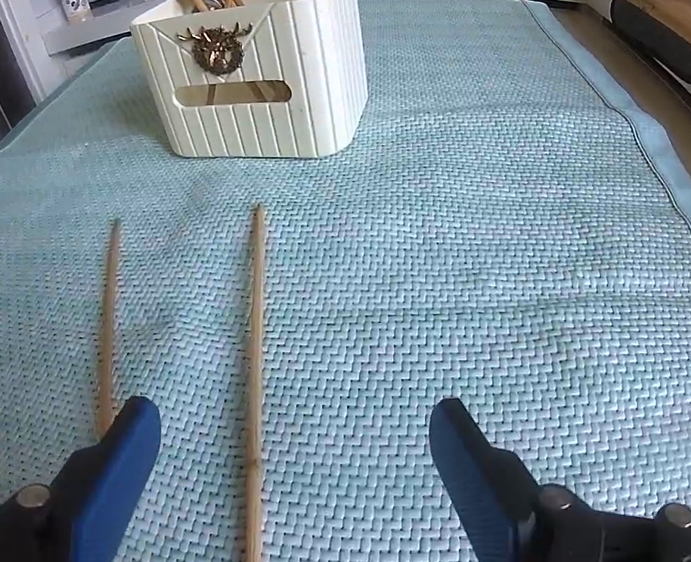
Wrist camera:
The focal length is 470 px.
depth of the spot at pixel column 43, row 339
[cm] Just the number. -> 24.8
The spot at pixel column 295, row 467 is how far from the spot at pixel column 232, row 482, in cm? Just the number. -> 2.9
49 centimetres: is the spot at pixel column 389, row 346 farther than that from the camera? -> Nope.
Is it the case that the spot at pixel column 295, row 467 is closer to the camera than the spot at pixel column 227, row 554? -> Nope.
In terms of distance from the camera, does the spot at pixel column 624, row 54 exceed the spot at pixel column 386, row 536? -> Yep.
Quick one: depth of the spot at pixel column 232, row 482, in cm? Just the number. -> 18.4
How far do you reckon the spot at pixel column 227, row 554 is from the spot at pixel column 43, row 339, in cm? Just the number. -> 18.3
